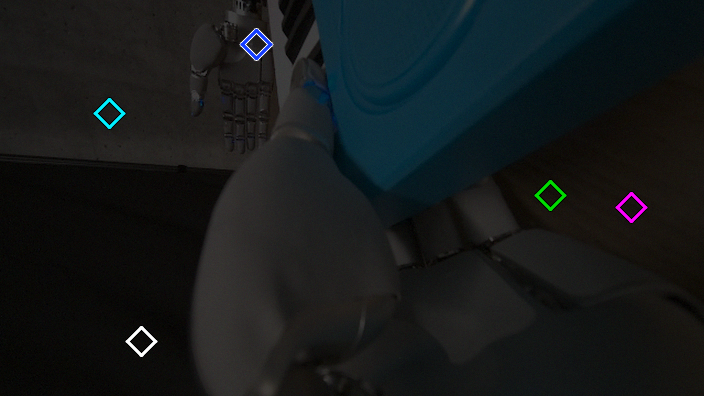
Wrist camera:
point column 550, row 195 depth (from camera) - 12.4 cm
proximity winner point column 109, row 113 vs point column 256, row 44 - point column 256, row 44
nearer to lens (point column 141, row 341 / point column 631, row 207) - point column 631, row 207
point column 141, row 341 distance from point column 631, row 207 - 67.6 cm
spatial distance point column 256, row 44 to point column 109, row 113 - 68.5 cm
